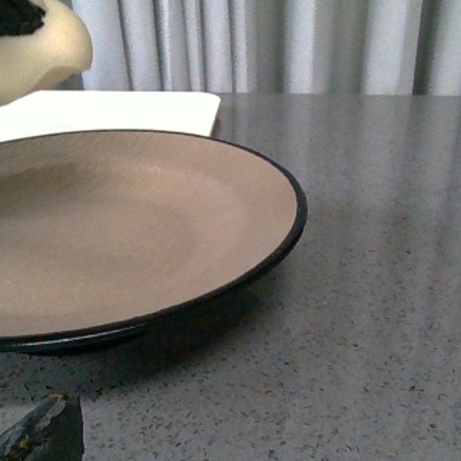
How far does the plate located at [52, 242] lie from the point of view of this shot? 29.9 cm
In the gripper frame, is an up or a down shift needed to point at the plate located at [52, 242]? down
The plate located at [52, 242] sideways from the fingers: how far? left 11.5 cm
